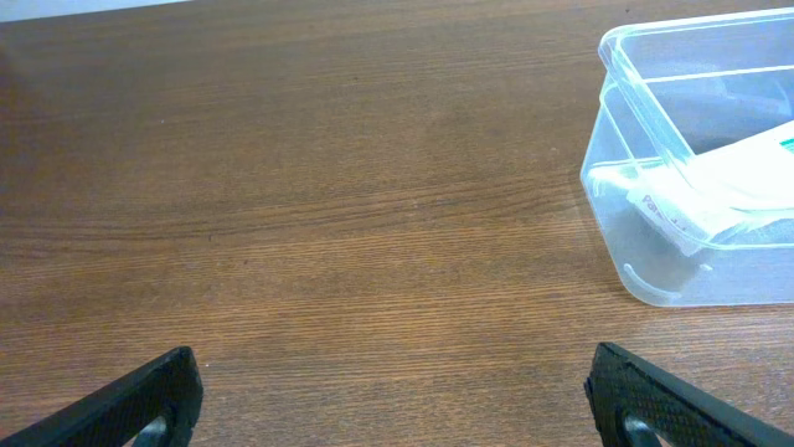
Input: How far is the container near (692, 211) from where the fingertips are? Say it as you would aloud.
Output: Fifteen centimetres
